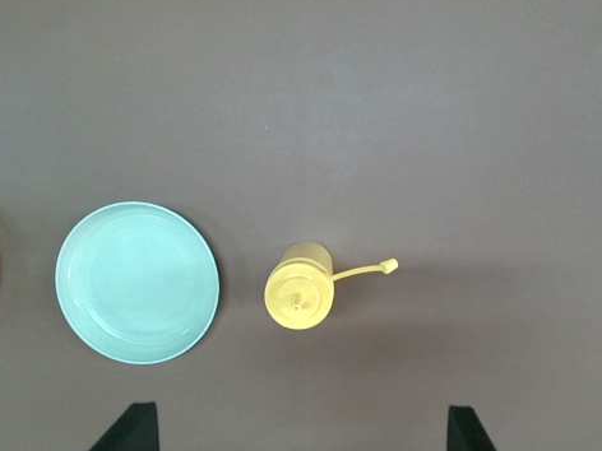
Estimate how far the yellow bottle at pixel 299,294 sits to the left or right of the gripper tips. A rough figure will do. Left by 1 inch.
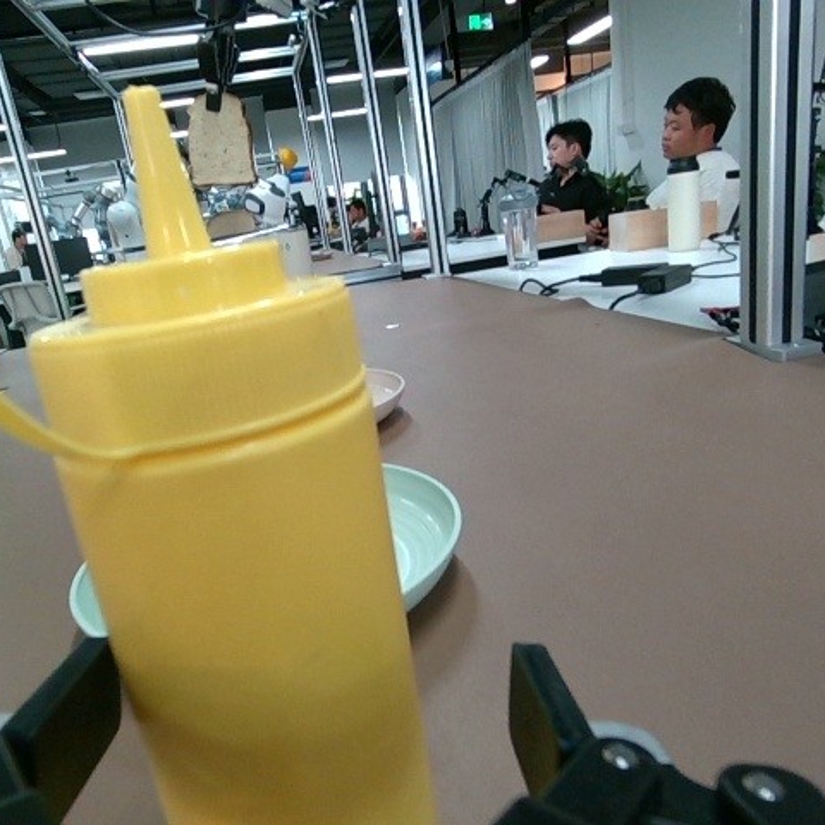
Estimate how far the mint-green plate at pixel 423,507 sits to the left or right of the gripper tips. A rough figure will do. Right by 2 inches.
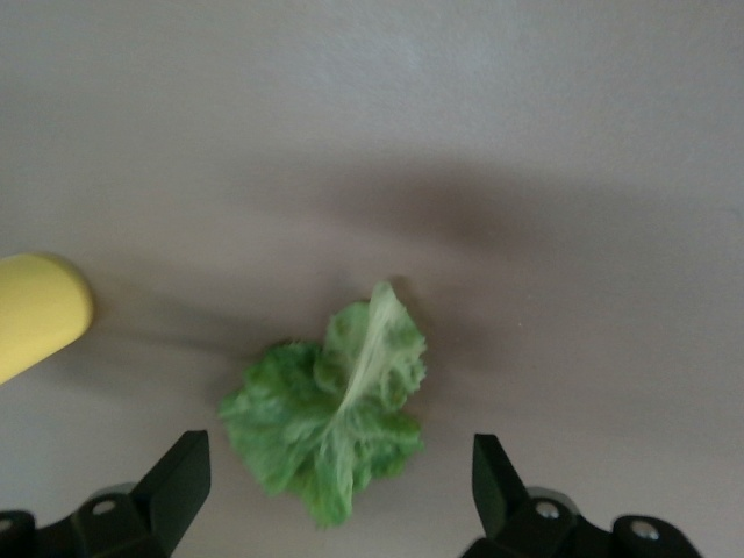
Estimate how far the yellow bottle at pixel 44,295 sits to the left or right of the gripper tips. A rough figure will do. Left by 7 inches.
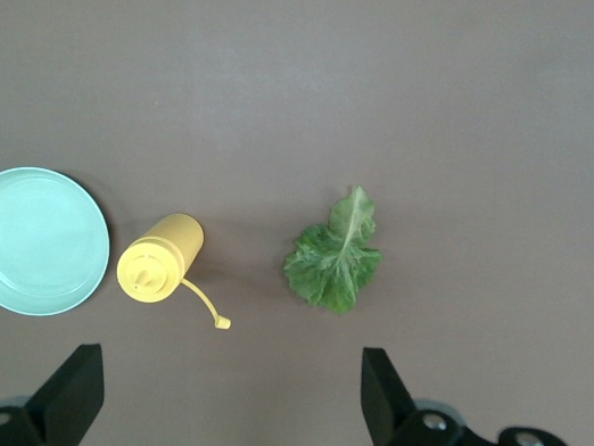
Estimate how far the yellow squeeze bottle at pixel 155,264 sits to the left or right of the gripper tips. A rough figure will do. Left by 4 inches.
